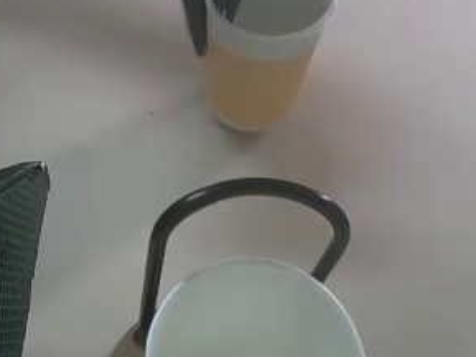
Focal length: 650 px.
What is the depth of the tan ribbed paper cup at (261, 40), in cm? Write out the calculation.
True size ≈ 6.1 cm
Edge pixels: (207, 17), (310, 61)
Size in the image = √((310 − 207)² + (61 − 17)²) = 112 px
Depth = focal length × true size ÷ size in the image = 650 × 6.1 ÷ 112 = 35.4 cm
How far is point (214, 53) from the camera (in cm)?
36.0
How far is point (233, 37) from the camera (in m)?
0.340
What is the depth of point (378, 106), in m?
0.425
